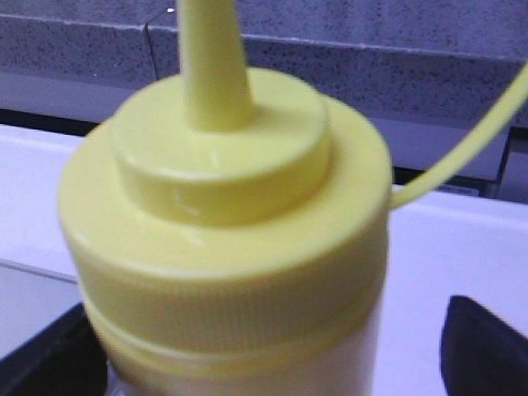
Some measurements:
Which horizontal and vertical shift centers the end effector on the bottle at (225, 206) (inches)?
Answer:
left: 0.4, up: 1.7
